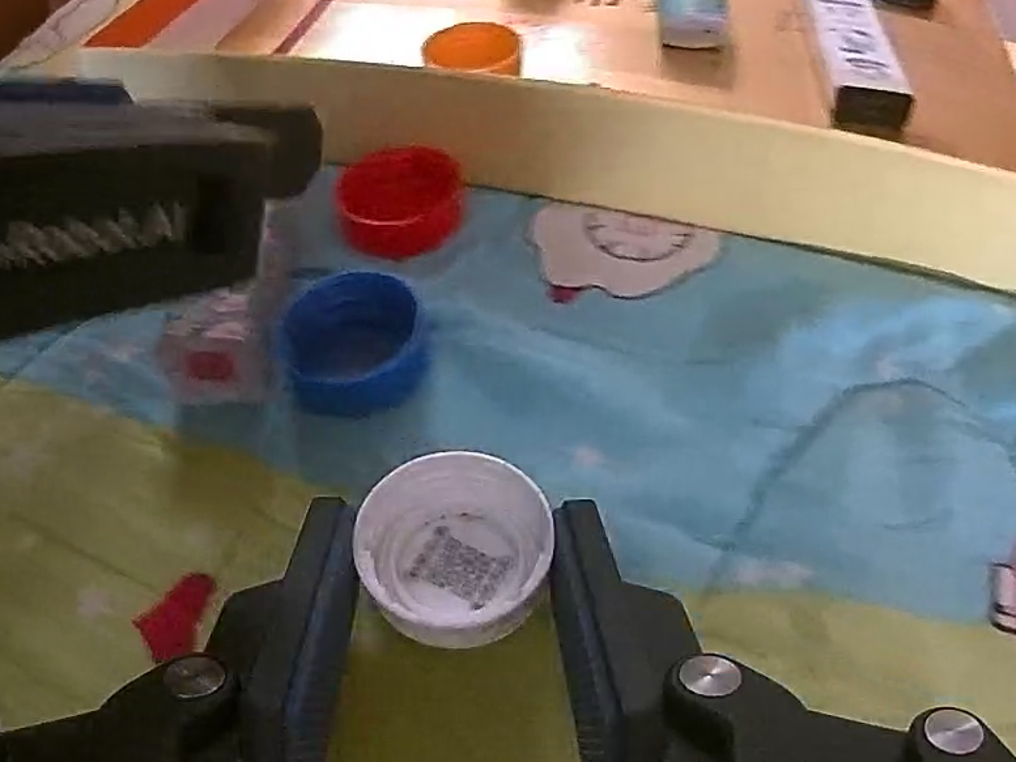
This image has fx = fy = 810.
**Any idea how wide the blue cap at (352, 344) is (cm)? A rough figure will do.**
3 centimeters

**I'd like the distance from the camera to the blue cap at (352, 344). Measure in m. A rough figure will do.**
0.17 meters

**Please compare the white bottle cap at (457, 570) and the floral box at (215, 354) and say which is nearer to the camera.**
The white bottle cap

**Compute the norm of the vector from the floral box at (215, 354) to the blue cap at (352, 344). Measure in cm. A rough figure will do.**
3 centimeters

